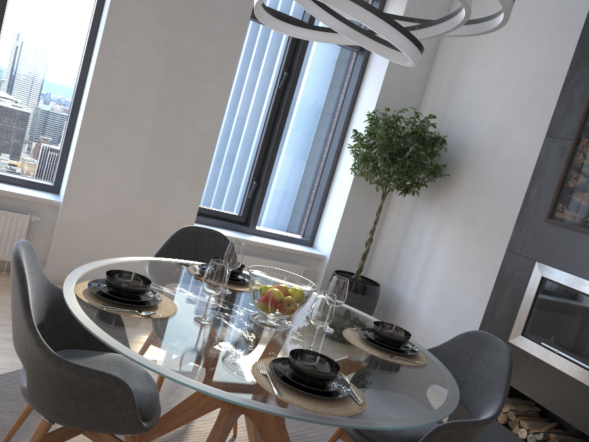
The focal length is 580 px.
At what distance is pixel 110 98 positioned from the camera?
163 inches

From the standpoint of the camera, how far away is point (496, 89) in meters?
4.47

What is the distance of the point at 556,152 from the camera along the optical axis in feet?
11.5

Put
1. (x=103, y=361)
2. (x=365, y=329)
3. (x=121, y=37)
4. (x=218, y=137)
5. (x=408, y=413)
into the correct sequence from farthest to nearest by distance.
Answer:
(x=218, y=137) → (x=121, y=37) → (x=365, y=329) → (x=103, y=361) → (x=408, y=413)

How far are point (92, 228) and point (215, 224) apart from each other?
1.11 m

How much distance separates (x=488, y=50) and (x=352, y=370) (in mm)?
3493

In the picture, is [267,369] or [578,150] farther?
[578,150]

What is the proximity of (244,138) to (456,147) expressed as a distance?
5.88 feet

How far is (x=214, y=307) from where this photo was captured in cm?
223

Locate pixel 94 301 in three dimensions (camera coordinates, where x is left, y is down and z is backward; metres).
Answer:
(0.66, 0.26, -1.91)

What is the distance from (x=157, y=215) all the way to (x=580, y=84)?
9.91 feet

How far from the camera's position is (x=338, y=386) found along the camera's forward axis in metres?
1.74

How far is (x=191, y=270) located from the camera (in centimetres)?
265

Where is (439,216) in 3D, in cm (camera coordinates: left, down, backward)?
(-118, -4, -474)

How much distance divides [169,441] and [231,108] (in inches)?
121

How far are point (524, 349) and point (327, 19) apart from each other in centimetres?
225

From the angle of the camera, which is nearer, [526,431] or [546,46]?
[526,431]

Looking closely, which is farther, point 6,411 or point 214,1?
point 214,1

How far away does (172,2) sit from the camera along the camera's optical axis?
4162 millimetres

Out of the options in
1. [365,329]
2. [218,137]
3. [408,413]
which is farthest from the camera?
[218,137]

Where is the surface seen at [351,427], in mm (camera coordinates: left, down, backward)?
(-153, 551, -1555)

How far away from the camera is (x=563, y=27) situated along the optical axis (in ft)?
13.2

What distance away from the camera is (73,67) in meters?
4.40
